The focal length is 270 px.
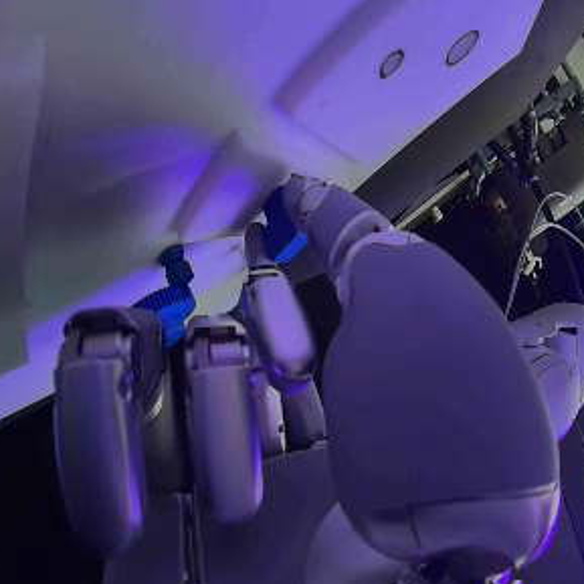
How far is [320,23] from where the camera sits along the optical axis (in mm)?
69

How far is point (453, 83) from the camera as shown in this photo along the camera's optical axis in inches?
5.13

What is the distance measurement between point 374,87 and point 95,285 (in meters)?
0.14

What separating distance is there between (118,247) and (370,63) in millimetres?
116

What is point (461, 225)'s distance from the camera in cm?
190.8

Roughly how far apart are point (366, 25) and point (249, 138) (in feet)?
0.18

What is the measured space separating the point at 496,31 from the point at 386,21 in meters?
0.09

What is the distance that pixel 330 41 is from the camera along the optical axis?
0.08 meters

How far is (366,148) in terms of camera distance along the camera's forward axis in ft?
0.50

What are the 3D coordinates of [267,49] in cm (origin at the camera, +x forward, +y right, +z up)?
(7.0, -0.9, 5.8)

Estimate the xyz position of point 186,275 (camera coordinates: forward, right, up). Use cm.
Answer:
(13.6, -5.4, 0.6)

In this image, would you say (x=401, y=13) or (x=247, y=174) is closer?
(x=401, y=13)

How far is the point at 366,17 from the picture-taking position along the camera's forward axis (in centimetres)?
7.0

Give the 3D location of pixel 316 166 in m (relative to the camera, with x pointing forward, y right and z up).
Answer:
(0.147, 0.013, 0.056)

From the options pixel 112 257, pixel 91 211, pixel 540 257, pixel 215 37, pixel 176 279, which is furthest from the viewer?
pixel 540 257

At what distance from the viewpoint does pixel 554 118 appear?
79.3cm

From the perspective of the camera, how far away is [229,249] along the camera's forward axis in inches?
7.16

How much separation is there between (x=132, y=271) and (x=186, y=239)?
3.1cm

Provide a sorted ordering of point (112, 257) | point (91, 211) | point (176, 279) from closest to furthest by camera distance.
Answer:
point (91, 211), point (112, 257), point (176, 279)

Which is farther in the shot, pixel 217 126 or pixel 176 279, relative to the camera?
pixel 176 279

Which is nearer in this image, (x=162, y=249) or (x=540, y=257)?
(x=162, y=249)

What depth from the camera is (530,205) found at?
101.6 centimetres
